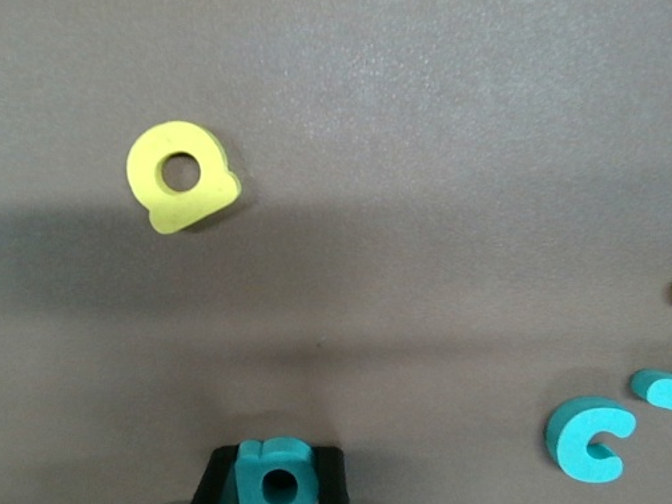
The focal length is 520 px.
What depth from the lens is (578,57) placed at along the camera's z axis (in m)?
0.136

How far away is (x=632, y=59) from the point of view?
13.7 centimetres

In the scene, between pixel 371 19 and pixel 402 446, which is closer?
pixel 371 19

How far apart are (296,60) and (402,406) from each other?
10.0cm

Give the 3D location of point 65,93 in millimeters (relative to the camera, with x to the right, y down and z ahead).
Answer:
(-69, -40, 129)

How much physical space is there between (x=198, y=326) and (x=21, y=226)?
5.4 centimetres

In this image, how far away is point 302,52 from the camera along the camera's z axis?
13.2 cm

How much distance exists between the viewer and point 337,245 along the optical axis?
141 mm

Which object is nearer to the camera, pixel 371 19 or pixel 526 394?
pixel 371 19

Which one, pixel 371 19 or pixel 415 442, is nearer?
pixel 371 19

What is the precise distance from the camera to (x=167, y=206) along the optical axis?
13.1 cm

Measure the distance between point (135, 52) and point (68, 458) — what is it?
0.384 ft

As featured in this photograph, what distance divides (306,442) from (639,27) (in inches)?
5.58

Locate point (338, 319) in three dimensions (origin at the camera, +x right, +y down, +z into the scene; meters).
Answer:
(0.001, 0.019, 0.144)

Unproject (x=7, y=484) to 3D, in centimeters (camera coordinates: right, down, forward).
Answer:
(-10.0, 7.1, 14.7)

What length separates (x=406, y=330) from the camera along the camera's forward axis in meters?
0.146

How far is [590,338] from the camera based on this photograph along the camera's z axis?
0.150 metres

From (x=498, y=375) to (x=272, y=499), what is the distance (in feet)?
0.246

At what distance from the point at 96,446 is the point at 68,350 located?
0.031 meters

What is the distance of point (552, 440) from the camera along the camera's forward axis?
15.1 cm

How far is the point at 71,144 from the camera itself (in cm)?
13.2
